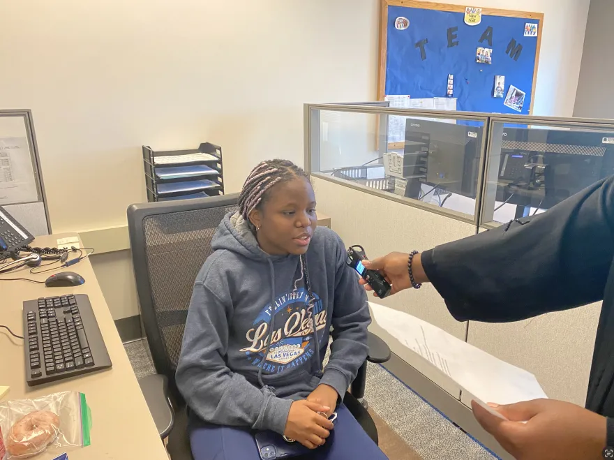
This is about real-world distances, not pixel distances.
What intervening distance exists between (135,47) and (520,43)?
3.02 metres

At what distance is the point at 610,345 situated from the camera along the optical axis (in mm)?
652

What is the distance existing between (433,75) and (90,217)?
2.52m

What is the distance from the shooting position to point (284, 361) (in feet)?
3.82

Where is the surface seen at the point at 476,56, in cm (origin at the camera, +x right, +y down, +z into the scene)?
(131, -134, 349)

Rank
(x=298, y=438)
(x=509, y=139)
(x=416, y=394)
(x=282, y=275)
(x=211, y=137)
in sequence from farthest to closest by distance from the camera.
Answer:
1. (x=211, y=137)
2. (x=416, y=394)
3. (x=509, y=139)
4. (x=282, y=275)
5. (x=298, y=438)

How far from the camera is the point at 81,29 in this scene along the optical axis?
2156 millimetres

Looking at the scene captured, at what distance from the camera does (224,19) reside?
246cm

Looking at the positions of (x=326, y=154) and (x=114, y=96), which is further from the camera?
(x=326, y=154)

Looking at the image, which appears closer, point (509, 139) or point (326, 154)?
point (509, 139)

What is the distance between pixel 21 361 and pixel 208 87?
5.97 feet

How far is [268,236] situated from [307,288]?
0.18 metres

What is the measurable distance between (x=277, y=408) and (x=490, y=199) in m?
1.10

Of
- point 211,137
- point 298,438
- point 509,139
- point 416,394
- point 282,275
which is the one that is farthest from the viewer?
point 211,137

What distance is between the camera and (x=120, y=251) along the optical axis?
8.20ft

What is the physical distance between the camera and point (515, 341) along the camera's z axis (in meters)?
1.66

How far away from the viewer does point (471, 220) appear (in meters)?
1.70

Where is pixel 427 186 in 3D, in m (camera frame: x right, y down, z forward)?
(0.56, -0.20, 2.10)

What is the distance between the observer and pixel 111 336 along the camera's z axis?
1.17m

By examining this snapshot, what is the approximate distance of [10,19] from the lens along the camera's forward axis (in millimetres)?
2016

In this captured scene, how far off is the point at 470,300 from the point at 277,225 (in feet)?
1.59

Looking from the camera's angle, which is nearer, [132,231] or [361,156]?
[132,231]

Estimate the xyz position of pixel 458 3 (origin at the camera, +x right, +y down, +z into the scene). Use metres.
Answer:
(1.10, -1.65, 3.29)
